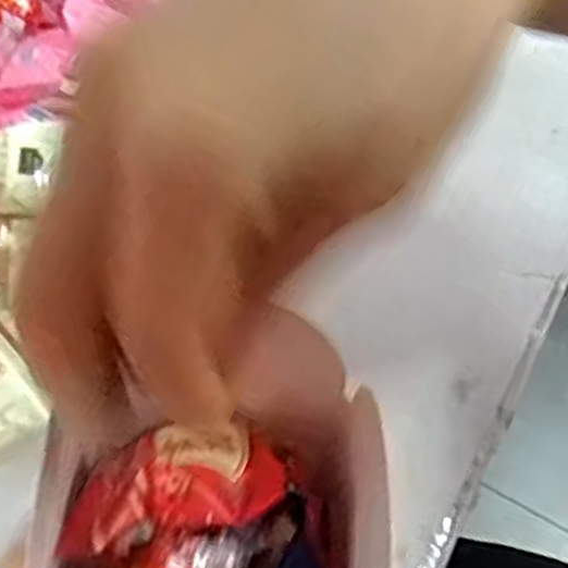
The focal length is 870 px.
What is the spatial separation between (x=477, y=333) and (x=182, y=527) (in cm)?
19.4

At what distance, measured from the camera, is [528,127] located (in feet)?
1.493

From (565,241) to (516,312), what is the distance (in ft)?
0.179

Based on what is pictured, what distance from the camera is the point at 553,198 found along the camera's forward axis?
0.440 metres

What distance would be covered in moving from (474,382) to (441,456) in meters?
0.038

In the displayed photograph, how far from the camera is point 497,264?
40.8 centimetres

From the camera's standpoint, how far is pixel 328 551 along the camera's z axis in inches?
9.18

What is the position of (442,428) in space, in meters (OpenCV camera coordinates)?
(0.065, 0.057, 0.361)

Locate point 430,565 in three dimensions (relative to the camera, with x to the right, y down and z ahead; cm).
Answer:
(5.4, 10.2, 33.4)

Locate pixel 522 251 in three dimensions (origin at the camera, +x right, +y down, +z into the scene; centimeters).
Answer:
(11.6, -1.6, 41.6)

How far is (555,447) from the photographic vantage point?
1.150m

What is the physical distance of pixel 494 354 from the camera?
1.258 ft

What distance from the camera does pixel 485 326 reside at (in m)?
0.390

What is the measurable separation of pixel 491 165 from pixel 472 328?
98mm

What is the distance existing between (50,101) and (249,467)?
0.223 m

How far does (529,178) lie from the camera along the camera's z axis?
44.3cm

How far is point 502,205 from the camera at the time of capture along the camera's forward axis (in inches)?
16.90
